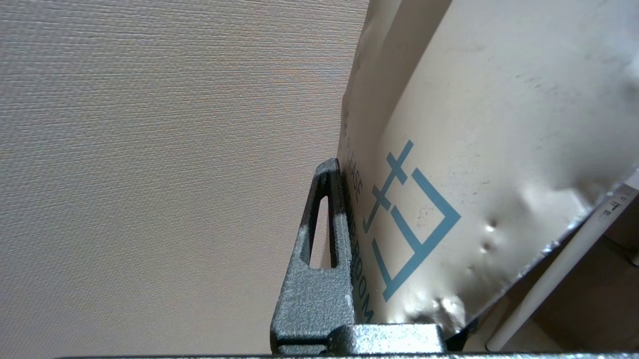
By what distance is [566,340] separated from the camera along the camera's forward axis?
110.2cm

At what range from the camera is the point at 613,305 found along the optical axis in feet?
4.13

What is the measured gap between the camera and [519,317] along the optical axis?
911 millimetres

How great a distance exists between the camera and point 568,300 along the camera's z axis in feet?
4.05

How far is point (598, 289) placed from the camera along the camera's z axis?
4.288ft

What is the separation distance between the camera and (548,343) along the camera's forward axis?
1075mm

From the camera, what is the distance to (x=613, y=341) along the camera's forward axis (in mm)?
1135

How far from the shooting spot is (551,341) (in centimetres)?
108.4

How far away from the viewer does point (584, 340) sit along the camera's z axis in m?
1.11
